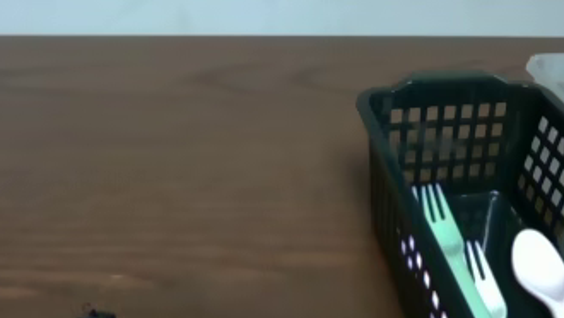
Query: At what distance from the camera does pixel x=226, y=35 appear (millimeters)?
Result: around 610 millimeters
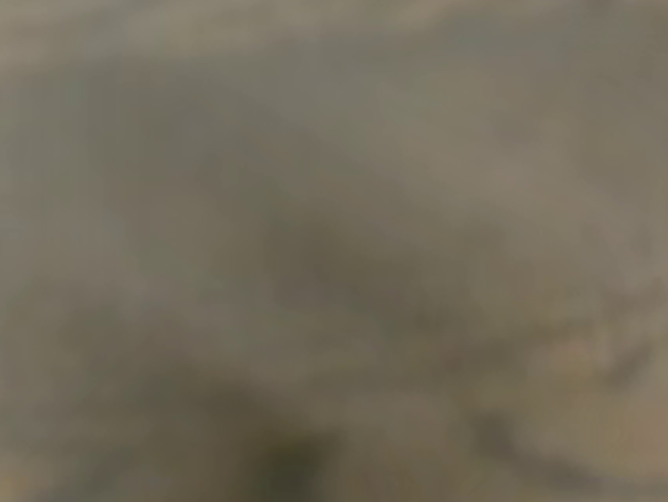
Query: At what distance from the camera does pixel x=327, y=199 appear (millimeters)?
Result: around 405 millimeters
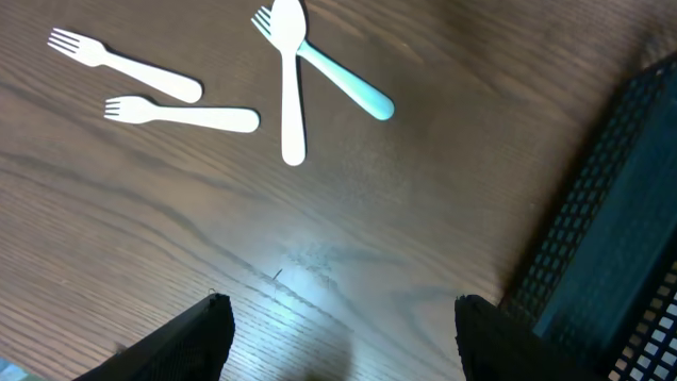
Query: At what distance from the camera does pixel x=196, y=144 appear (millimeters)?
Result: around 343 millimeters
